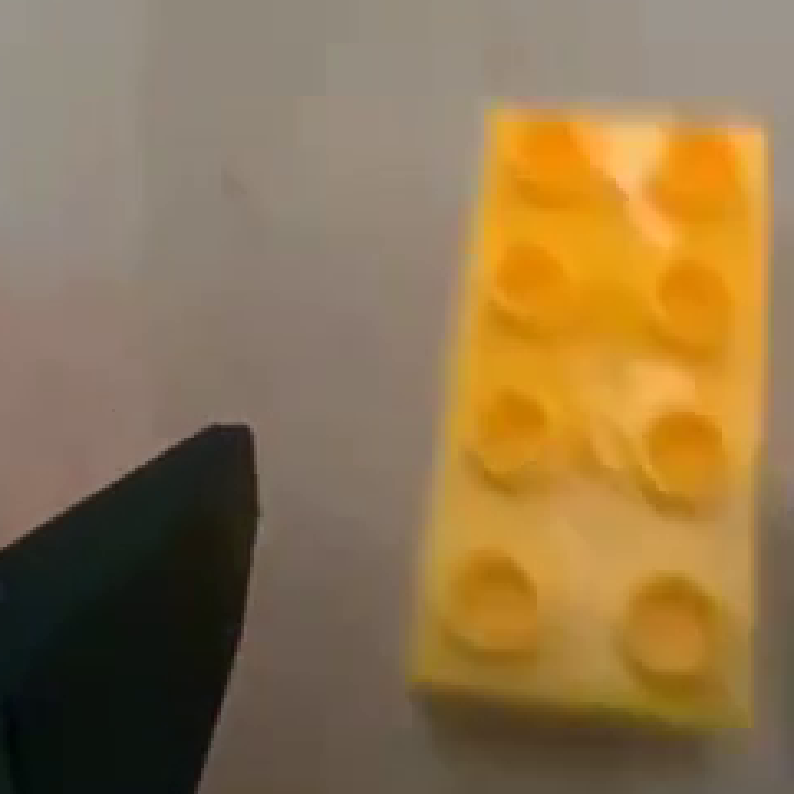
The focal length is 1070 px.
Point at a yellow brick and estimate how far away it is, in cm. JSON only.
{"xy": [597, 453], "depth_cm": 10.1}
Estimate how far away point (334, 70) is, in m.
0.151
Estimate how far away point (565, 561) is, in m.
0.098
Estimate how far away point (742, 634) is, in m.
0.094
